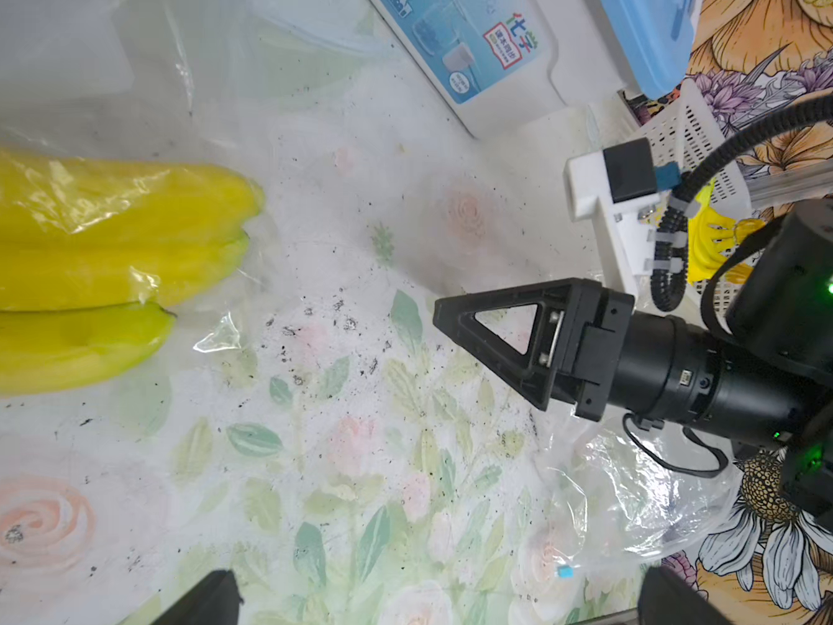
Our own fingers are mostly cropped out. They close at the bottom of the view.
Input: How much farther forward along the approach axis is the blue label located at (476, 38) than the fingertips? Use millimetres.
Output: 327mm
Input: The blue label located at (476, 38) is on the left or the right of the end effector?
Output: Right
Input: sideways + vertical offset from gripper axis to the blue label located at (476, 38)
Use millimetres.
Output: 25mm to the right, then 149mm up
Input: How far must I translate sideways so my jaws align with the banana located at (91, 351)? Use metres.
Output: 0.142m to the left
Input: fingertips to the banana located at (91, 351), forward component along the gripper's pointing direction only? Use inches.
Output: 3.5in
